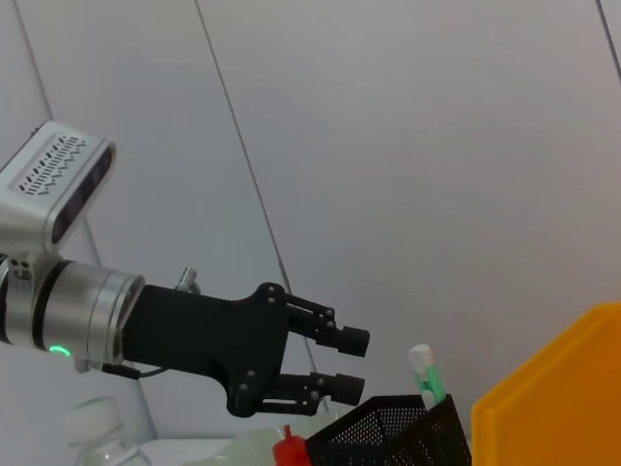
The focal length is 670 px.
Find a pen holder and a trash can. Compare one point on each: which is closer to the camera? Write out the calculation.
Pen holder: pixel (390, 443), depth ≈ 38.4 cm
Trash can: pixel (591, 415), depth ≈ 42.9 cm
Compare the depths: 38.4 < 42.9
Closer: pen holder
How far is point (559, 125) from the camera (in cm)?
52.1
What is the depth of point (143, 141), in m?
0.88
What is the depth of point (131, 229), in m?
0.94
